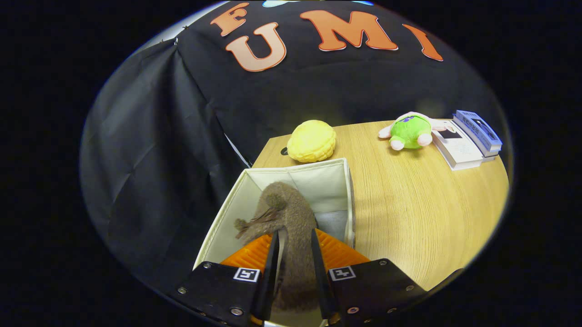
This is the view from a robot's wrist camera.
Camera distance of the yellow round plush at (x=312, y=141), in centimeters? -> Approx. 42.5cm.
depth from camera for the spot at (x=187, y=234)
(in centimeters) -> Approx. 51.7cm.
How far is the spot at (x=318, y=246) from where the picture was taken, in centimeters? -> Approx. 10.2cm.
